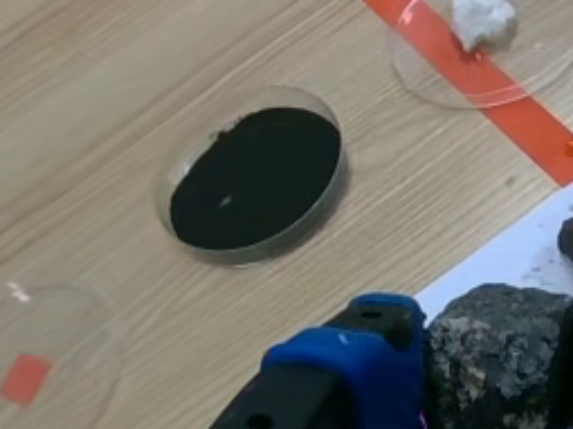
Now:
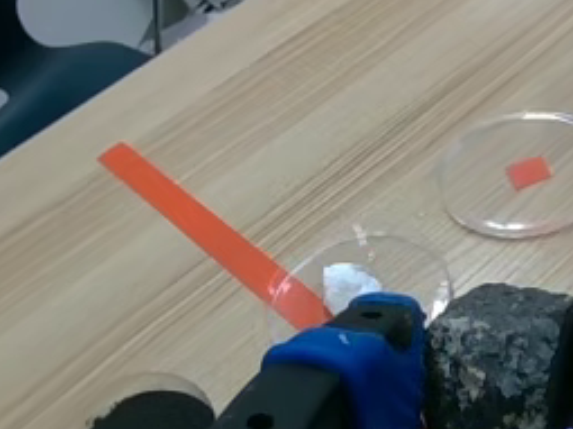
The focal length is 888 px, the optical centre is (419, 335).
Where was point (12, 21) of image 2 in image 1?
out of view
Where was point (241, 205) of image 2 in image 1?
out of view
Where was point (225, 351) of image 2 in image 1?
[345, 73]
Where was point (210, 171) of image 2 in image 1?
out of view
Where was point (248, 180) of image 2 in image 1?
out of view
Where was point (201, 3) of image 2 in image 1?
out of view
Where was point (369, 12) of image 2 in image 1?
out of view
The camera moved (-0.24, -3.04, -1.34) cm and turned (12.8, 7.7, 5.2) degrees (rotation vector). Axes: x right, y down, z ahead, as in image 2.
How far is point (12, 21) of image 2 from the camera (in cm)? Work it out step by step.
In image 1: out of view, so can't triangulate
Depth ≈ 121.9 cm
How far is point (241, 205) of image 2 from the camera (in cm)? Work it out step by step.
In image 1: out of view, so can't triangulate
Depth ≈ 50.2 cm
